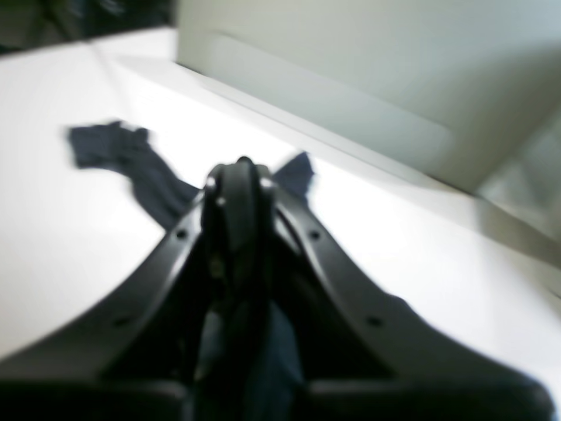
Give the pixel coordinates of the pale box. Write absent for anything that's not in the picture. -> [371, 88]
